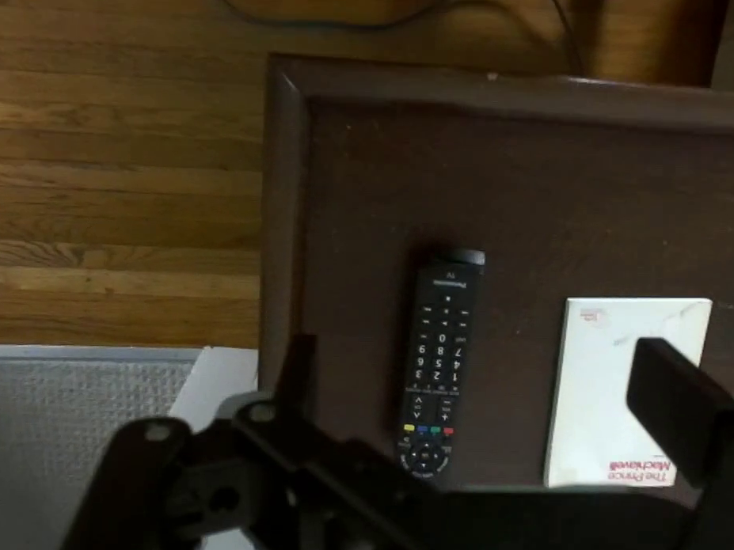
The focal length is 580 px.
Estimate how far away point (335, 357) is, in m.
0.503
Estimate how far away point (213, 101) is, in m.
1.070
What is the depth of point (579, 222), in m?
0.472
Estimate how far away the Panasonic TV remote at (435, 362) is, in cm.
45.8
